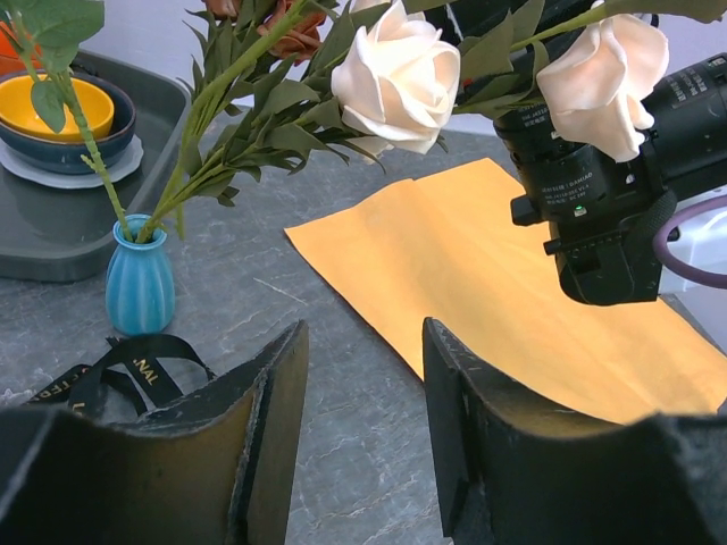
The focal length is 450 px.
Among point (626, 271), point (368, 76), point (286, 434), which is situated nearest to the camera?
point (286, 434)

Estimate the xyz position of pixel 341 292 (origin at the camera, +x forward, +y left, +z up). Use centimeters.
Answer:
(54.4, 3.5, -2.2)

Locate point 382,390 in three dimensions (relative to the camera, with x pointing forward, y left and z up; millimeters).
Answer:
(480, -13, -125)

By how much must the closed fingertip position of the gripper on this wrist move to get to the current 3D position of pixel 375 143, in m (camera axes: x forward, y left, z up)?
(0.017, -0.004, 0.068)

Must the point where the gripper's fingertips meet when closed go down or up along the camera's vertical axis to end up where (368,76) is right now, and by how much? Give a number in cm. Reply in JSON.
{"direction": "up", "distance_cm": 7.8}

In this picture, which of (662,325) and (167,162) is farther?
(662,325)

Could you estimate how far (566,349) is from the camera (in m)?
0.616

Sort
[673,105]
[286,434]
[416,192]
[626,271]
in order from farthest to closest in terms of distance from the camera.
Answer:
[416,192]
[626,271]
[673,105]
[286,434]

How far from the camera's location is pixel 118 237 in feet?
1.124

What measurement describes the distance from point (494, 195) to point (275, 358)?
2.550ft

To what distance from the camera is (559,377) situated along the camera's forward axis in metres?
0.577

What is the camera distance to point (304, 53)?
0.286 m

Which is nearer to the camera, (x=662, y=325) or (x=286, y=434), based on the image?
(x=286, y=434)

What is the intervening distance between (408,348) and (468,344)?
8.7 centimetres

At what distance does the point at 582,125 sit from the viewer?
15.2cm

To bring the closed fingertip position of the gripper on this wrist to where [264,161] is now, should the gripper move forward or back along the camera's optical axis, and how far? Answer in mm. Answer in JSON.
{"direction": "forward", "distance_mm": 69}

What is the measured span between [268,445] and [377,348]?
427 millimetres

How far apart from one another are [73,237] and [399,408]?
392mm

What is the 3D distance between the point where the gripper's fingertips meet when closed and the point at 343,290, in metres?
0.400

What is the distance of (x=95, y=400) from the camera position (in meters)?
0.360

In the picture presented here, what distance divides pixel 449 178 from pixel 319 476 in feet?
1.867

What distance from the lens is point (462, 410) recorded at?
0.086 meters

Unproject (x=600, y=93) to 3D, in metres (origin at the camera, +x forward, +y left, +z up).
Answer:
(0.144, -0.075, 0.059)

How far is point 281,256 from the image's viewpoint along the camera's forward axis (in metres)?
0.554

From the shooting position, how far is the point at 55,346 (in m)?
0.395

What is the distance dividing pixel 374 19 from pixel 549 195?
0.561 ft

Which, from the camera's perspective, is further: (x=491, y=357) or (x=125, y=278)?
(x=491, y=357)
